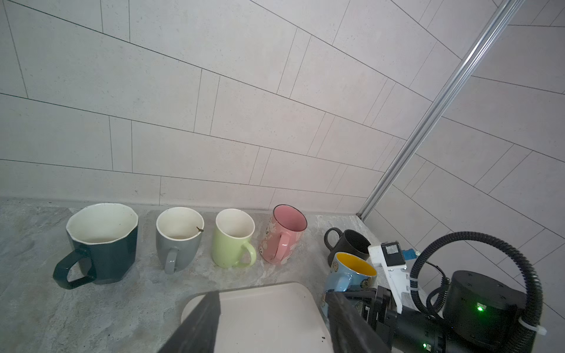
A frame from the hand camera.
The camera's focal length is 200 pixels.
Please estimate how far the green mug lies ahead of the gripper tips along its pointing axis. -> 30.4 centimeters
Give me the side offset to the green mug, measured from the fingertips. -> 8.4 centimeters to the left
